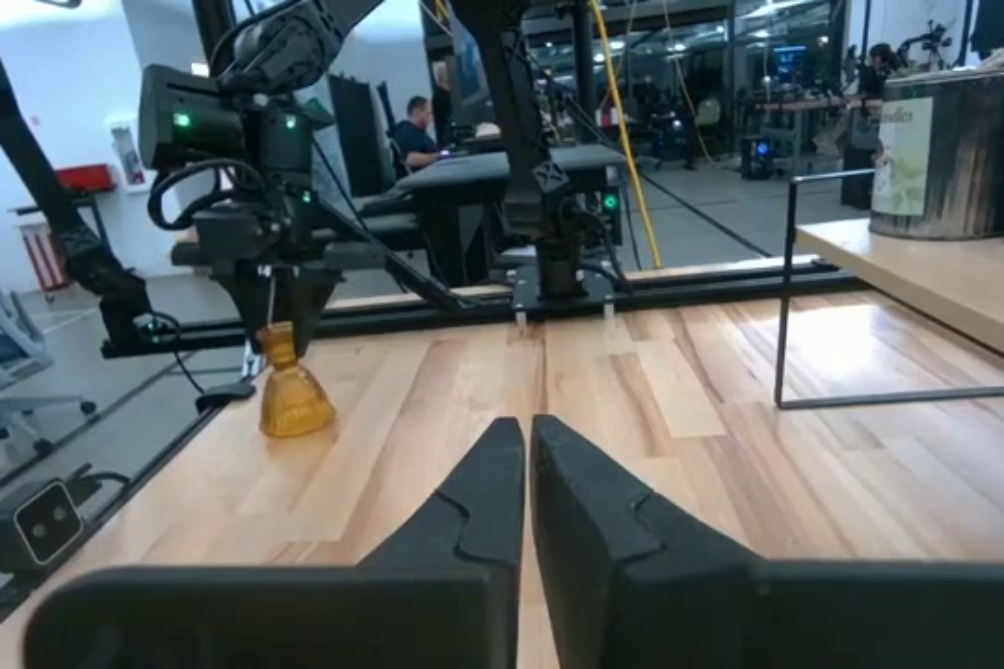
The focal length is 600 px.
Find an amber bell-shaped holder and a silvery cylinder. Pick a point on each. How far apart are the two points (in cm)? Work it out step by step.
Amber bell-shaped holder: at (298, 411), depth ≈ 54.4 cm
Silvery cylinder: at (954, 112), depth ≈ 32.8 cm
Gap in the image plane ≈ 46.3 cm
Depth gap = 54.4 - 32.8 = 21.6 cm
Straight-line distance = √(gap in the image plane² + depth gap²) = √(46.3² + 21.6²) = 51.1 cm
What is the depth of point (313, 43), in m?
0.487
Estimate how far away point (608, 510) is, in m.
0.070
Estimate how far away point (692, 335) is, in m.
0.648
